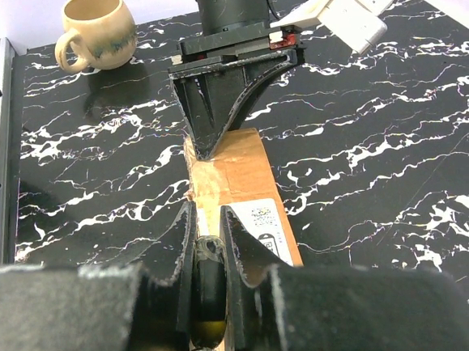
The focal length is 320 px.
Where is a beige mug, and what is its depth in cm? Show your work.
Location: (99, 24)
Edges: (66, 32), (136, 32)
Span in pixels = 136 − 66 = 70 px
True span ≈ 9.7 cm
Depth = focal length × true span ÷ span in pixels = 320 × 9.7 ÷ 70 = 44.3 cm
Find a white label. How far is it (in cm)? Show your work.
Location: (259, 217)
Edges: (249, 201), (290, 256)
Span in pixels = √((290 − 249)² + (256 − 201)²) = 69 px
True span ≈ 5.4 cm
Depth = focal length × true span ÷ span in pixels = 320 × 5.4 ÷ 69 = 25.0 cm
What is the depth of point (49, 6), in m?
0.56
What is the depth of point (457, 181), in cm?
34.4
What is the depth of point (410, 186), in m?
0.34
